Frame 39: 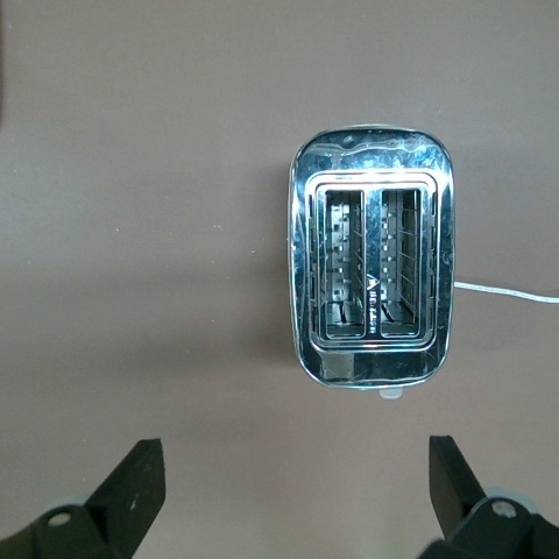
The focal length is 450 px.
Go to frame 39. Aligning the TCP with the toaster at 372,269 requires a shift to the right.
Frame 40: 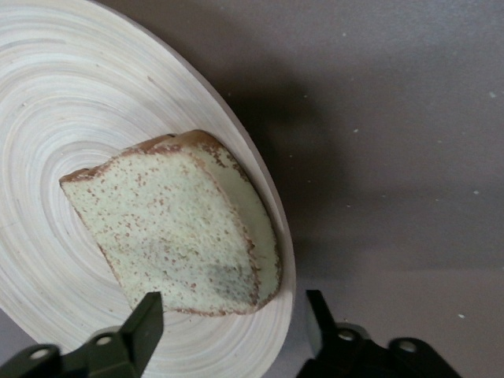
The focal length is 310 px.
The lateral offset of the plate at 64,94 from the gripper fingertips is 4 in to the left.
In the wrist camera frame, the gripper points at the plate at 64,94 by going up.
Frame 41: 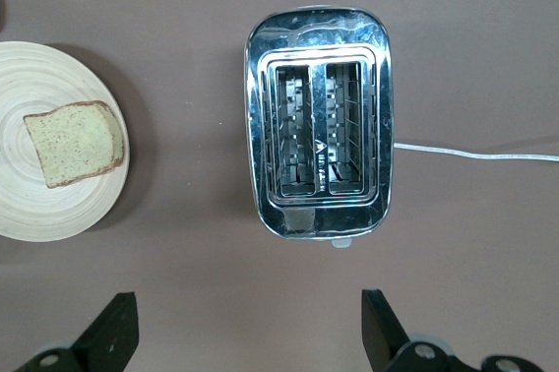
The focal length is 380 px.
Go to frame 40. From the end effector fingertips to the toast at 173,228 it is 2 in.
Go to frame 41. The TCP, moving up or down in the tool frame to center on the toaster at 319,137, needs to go 2 in up.
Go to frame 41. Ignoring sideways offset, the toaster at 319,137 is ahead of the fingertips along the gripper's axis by 10 in.
